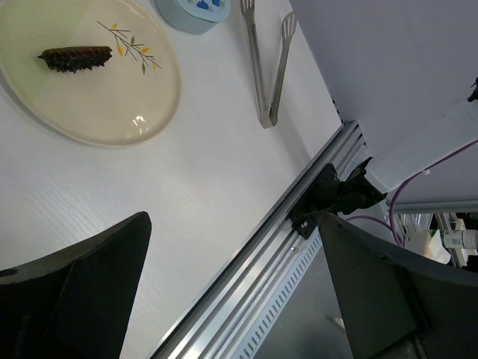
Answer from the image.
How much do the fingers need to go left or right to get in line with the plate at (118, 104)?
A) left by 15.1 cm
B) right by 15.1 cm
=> A
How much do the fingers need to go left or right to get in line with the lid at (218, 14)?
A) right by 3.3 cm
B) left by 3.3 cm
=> B
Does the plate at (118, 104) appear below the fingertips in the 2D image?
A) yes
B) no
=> B
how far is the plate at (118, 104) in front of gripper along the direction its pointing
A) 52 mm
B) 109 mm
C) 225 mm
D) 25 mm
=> C
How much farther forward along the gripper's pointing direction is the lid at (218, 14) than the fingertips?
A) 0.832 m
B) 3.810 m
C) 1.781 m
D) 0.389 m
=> D
